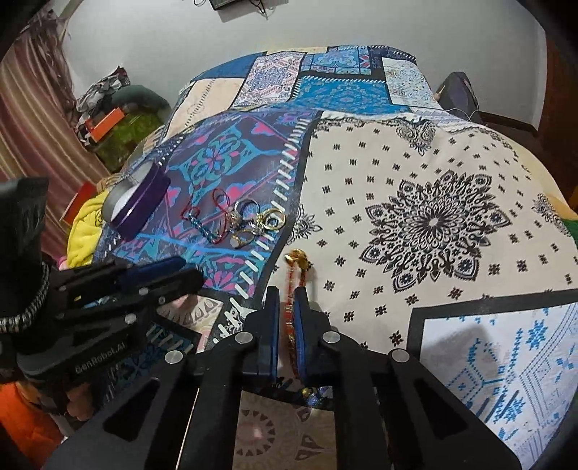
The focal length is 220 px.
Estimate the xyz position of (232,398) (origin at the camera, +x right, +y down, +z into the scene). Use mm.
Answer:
(-15, 47, 52)

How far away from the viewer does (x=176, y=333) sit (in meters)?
0.136

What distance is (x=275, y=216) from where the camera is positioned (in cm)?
18.3

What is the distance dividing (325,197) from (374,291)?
9.0cm

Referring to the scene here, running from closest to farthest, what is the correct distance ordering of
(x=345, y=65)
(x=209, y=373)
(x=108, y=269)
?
(x=209, y=373) → (x=108, y=269) → (x=345, y=65)

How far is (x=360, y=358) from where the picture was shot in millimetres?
65

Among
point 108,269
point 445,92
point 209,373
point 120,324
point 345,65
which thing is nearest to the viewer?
point 209,373

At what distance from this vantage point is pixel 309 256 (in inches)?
5.98

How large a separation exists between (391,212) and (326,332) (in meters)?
0.111

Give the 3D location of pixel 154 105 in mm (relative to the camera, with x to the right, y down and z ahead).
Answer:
(-967, -1018, 1273)

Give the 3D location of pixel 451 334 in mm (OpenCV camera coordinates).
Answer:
(72, 40, 68)

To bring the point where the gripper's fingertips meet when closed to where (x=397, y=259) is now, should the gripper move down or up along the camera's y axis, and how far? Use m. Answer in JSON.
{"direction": "up", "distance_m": 0.024}

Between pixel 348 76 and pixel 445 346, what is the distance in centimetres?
60.4

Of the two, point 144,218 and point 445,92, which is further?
point 445,92

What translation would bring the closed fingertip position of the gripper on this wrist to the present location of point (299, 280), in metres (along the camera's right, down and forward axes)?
(0.010, -0.011, 0.009)

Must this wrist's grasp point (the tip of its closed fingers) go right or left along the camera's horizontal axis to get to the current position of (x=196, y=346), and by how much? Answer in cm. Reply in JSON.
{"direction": "left", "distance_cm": 5.6}

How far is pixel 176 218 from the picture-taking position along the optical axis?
20.5 centimetres

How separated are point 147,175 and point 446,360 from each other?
0.295 meters

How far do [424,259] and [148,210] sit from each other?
0.261 metres

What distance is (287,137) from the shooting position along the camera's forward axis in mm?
209

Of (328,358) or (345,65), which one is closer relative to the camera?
(328,358)

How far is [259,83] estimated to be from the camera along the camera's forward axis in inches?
20.53

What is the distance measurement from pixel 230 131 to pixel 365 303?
0.786ft

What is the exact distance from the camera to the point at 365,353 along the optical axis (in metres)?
0.068

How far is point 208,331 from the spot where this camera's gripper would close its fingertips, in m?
0.054

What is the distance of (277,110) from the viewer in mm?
263

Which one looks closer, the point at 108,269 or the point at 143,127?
the point at 108,269
